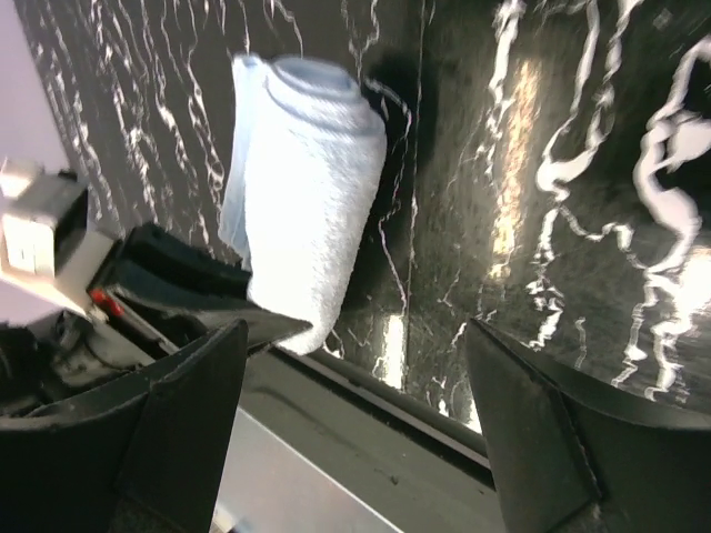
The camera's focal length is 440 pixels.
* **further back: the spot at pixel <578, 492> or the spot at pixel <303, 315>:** The spot at pixel <303, 315>
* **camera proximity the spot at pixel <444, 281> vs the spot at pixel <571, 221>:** The spot at pixel <571, 221>
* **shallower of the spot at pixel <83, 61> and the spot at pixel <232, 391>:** The spot at pixel <232, 391>
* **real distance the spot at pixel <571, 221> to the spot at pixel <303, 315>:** 162 millimeters
